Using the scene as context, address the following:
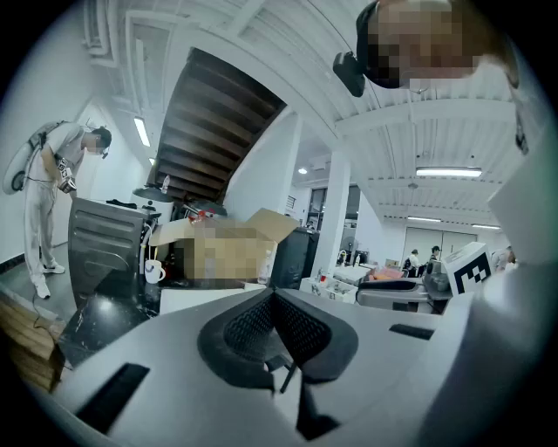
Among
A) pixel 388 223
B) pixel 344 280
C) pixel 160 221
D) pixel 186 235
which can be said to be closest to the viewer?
pixel 186 235

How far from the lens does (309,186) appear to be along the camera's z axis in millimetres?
6888

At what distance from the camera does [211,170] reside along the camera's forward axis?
78.58 inches

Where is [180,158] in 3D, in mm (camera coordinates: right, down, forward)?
(-1503, -1011, 1642)

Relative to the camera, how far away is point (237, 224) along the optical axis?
4.371 ft

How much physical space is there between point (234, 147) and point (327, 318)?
86.44 inches

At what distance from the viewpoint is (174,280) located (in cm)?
54.9

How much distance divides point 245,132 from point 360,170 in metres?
2.476

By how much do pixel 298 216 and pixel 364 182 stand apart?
4.111m

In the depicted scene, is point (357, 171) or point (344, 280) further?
point (357, 171)

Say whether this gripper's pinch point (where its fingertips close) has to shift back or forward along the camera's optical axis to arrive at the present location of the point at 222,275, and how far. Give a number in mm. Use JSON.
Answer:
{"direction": "forward", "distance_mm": 645}

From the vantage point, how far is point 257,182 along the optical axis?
169.9 centimetres

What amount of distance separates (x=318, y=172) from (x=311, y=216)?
2283mm

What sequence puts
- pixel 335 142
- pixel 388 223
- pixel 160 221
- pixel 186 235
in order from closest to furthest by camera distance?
pixel 186 235
pixel 160 221
pixel 335 142
pixel 388 223

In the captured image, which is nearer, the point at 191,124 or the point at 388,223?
the point at 191,124

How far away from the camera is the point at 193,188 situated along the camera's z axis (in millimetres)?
2181

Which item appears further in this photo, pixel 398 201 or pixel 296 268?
pixel 398 201

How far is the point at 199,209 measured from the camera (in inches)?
59.76

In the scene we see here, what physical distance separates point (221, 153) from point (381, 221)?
6373 millimetres

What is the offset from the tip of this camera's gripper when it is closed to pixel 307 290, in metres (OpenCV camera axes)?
(0.291, 0.608, 1.093)

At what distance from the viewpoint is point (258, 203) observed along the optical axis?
157.2cm

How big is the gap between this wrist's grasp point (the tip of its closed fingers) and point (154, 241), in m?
0.795

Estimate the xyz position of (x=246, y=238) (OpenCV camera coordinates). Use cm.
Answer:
(-25.0, 12.3, 104.3)

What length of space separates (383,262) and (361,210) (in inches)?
102.29

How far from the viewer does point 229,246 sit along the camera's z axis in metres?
0.744

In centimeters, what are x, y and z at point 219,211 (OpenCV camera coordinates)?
(-77.9, -16.0, 168.1)

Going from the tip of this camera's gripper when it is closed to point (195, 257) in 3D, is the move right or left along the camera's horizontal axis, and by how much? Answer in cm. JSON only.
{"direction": "left", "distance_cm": 46.0}
